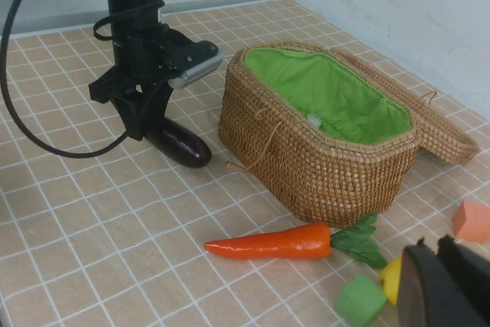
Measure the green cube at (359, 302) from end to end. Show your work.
Physical span ~ 4.7 cm
Endpoints: (345, 319), (375, 285)
Span in pixels = sqrt((375 - 345)**2 + (319 - 285)**2) = 45 px
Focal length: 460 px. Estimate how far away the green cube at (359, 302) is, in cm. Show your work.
Distance = focal length * physical span / span in pixels = 460 * 4.7 / 45 = 48.0 cm
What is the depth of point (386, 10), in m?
0.971
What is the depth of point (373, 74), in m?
0.666
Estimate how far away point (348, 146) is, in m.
0.506
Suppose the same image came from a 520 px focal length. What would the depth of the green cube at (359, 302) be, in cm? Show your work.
Distance = focal length * physical span / span in pixels = 520 * 4.7 / 45 = 54.3 cm
